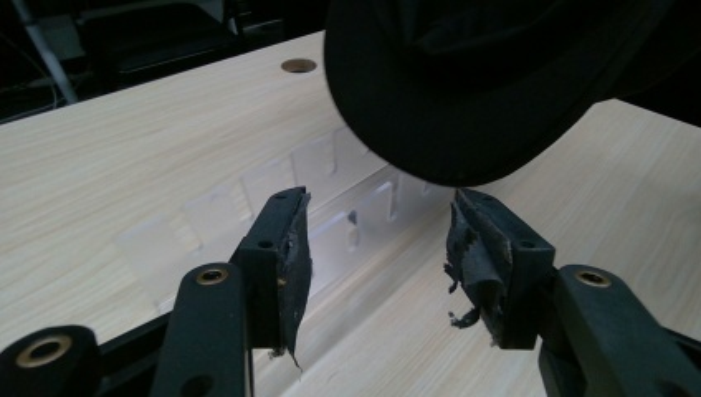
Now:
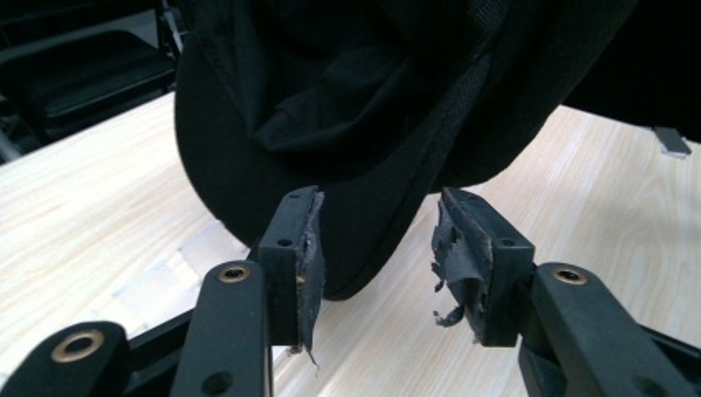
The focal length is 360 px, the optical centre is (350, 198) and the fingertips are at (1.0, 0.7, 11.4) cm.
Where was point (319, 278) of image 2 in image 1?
[473, 130]
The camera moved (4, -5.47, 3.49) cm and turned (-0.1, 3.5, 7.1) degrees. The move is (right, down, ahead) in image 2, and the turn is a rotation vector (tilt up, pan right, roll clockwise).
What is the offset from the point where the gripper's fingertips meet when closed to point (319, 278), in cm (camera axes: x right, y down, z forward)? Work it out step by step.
Match in image 1: (473, 130)
Lens distortion: small
Corrected for the turn = (473, 130) rotated by (0.1, -3.5, -7.1) degrees = (440, 117)
Parallax in y = 117 - 278 = -161 px
Pixels from centre = 117 - 198 = -81 px
Depth = (focal length * move down - pixels from centre * move ahead) / parallax = (360 * (-5.47) - (-81) * 3.49) / (-161) = (-1969.2 - (-282.69)) / (-161) = -1686.51 / (-161) = 10.5 cm
Right of the camera = (x - centre x) * depth / focal length = (319 - 350) * 10.5 / 360 = -0.9 cm
Down from the camera = (y - centre y) * depth / focal length = (278 - 198) * 10.5 / 360 = 2.3 cm
Offset = (right, down, depth) - fingertips = (-0.9, 2.3, 10.5) - (1.0, 0.7, 11.4) = (-1.9, 1.6, -0.9) cm
If I closed now, would that point be between the fingertips? maybe
